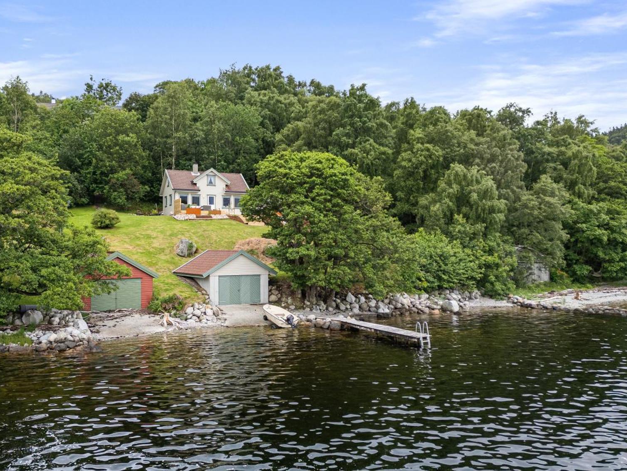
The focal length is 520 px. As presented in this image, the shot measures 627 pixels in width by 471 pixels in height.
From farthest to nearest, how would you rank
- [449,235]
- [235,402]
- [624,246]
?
[624,246], [449,235], [235,402]

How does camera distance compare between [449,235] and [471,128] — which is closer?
[449,235]

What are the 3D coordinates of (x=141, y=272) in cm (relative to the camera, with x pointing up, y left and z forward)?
(-316, 1478, 4347)

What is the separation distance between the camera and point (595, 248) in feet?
227

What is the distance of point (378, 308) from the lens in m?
48.3

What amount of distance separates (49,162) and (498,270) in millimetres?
44997

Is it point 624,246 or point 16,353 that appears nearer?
point 16,353

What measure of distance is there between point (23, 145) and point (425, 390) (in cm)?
3171

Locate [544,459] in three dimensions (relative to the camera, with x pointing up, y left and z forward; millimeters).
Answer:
(-6721, -6896, 16058)

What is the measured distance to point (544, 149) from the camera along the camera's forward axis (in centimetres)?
7475

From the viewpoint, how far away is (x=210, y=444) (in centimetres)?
1653

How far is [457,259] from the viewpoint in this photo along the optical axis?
55.4m

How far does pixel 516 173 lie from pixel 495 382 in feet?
154

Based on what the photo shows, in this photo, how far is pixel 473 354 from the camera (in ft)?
101

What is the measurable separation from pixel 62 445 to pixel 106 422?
2378mm

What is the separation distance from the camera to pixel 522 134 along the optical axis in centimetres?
7516

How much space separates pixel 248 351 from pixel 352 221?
19.1 meters

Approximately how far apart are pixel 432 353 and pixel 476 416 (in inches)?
462

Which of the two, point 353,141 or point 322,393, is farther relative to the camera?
point 353,141

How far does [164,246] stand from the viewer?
56070 mm

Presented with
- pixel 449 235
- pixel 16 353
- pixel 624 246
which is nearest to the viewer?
pixel 16 353

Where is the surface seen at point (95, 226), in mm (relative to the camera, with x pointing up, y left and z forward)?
(1094, 25967, 59754)

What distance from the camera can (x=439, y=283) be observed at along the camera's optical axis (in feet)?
178
